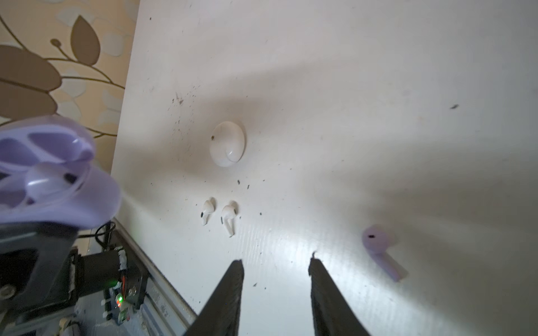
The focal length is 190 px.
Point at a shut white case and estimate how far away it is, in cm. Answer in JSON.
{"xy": [227, 143], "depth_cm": 20.5}
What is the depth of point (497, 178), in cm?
10.1
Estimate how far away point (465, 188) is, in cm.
10.8
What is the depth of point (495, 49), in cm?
10.6
